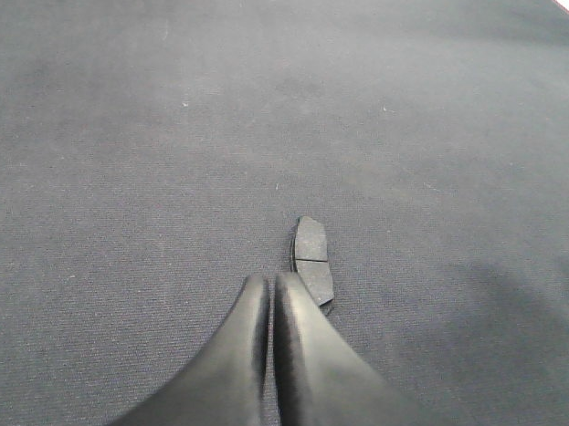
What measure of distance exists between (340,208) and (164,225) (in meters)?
0.186

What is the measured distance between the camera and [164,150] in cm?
49.6

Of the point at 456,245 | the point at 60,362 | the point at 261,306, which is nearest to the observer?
the point at 261,306

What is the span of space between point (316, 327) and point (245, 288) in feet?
0.071

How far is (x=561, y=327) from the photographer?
0.445 m

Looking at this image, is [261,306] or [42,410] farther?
[42,410]

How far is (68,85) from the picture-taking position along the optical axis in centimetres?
53.7

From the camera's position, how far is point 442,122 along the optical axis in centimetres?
63.7

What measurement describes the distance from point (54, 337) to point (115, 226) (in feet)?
0.364

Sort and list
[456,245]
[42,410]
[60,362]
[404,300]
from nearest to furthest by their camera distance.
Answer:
[42,410] → [60,362] → [404,300] → [456,245]

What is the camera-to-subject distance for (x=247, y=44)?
0.681 m

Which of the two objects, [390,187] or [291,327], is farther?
[390,187]

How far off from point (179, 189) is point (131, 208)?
0.171 feet

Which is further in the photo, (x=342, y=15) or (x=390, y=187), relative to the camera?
(x=342, y=15)

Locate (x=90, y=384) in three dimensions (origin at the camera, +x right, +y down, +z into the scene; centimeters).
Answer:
(-13.9, 12.3, 32.9)

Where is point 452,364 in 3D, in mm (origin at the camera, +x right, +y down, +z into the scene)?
(143, 129, 398)

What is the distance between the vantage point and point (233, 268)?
1.361 ft

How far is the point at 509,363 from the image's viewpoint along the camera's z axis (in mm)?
410

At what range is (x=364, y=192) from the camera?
1.685 ft

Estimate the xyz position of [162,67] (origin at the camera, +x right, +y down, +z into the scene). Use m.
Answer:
(-0.165, -0.198, 0.599)

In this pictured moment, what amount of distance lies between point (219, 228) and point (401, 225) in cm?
19.6

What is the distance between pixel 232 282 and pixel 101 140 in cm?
22.4

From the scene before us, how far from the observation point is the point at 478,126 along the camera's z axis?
64.9 cm
